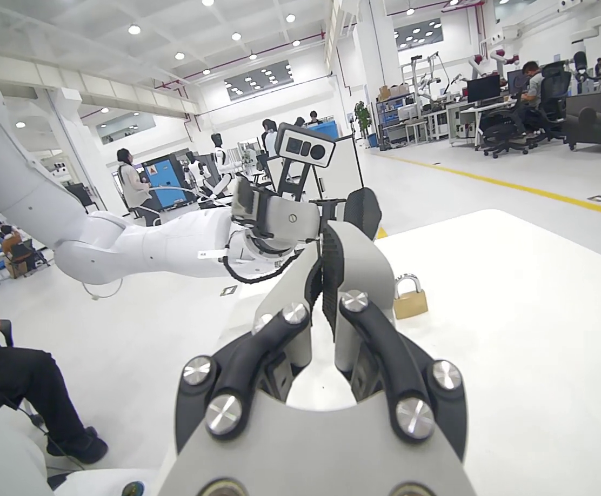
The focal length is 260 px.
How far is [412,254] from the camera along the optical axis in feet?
1.637

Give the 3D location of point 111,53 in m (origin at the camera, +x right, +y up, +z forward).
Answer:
(-3.423, 3.501, 4.367)

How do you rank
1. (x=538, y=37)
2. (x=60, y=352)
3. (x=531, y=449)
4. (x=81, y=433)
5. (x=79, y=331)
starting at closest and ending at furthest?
(x=531, y=449) → (x=81, y=433) → (x=60, y=352) → (x=79, y=331) → (x=538, y=37)

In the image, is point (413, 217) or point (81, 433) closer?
point (81, 433)

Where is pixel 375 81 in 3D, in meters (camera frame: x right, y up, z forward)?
(1.382, 3.023, 4.495)

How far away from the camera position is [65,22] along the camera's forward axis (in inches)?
131.66

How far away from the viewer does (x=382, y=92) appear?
4582 mm

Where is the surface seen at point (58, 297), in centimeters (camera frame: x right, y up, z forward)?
(-341.3, -70.2, 356.1)

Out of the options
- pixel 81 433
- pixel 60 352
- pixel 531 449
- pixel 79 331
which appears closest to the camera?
pixel 531 449

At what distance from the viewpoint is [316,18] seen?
16.787 feet

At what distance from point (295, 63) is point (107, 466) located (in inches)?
282.71

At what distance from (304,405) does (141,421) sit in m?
1.472

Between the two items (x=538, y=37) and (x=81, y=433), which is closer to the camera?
(x=81, y=433)

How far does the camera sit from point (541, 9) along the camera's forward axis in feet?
13.921

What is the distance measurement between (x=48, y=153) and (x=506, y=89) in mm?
8638

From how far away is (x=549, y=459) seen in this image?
16.2 centimetres

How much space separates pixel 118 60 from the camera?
15.139 feet

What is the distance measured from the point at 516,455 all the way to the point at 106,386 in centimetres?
211.3

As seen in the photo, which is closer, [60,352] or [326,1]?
[60,352]

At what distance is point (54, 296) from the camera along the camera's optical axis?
364.2 cm

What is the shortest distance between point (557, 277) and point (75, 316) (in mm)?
3853

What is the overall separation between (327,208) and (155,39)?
20.520 feet

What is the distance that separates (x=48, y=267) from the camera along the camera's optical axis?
15.344 feet
